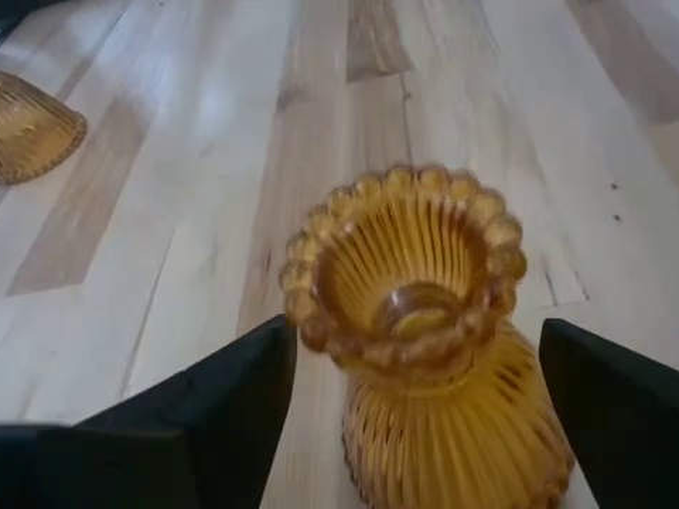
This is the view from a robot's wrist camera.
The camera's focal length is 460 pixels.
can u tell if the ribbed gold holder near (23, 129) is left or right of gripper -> Left.
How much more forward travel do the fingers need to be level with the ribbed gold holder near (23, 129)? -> 19.2 centimeters.
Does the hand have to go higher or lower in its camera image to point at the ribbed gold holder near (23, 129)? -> Up.
